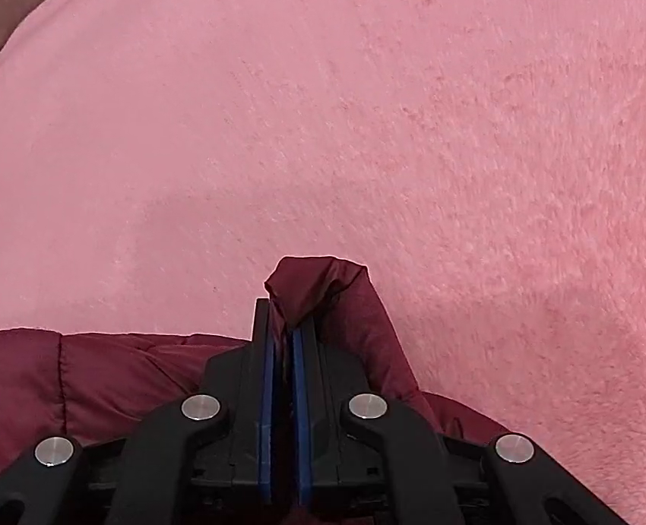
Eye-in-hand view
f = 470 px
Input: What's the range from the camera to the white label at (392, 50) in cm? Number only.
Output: not found
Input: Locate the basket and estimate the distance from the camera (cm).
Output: not found
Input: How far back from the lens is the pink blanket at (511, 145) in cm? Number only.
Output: 14.0
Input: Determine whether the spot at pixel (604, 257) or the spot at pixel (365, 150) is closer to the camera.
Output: spot at pixel (604, 257)
